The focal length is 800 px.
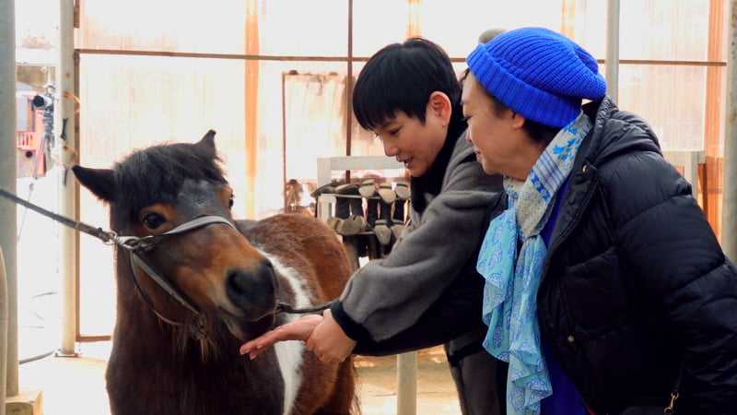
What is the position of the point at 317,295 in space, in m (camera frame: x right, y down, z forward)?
(-0.22, 0.38, 3.40)

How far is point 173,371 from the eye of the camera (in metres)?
2.39

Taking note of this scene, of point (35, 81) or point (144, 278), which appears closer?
point (144, 278)

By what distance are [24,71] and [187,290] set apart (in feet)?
33.3

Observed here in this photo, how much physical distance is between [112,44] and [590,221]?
5151 millimetres

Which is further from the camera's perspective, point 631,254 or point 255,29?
point 255,29

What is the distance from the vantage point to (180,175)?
2.33 metres

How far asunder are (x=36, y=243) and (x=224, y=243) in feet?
30.2

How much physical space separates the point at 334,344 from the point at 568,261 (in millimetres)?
618

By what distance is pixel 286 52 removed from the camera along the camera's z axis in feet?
20.0

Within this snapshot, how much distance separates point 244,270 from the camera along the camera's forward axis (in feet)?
6.74

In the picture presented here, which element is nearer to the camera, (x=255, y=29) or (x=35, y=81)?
(x=255, y=29)

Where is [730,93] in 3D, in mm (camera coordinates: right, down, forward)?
(1823, -574, 4012)

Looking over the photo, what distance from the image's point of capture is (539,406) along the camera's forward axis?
1.59 m

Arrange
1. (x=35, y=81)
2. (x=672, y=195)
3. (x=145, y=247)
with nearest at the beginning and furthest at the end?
1. (x=672, y=195)
2. (x=145, y=247)
3. (x=35, y=81)

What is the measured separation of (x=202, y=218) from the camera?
223 cm

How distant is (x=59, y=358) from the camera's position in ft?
19.7

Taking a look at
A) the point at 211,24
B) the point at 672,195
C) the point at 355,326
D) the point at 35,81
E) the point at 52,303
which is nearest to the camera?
the point at 672,195

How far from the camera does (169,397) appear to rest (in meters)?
2.38

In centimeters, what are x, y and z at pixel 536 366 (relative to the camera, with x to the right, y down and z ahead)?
(33, 31, 155)

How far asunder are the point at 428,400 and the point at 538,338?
4.11 m

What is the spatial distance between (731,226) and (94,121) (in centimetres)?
439

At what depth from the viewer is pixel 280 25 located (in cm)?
607
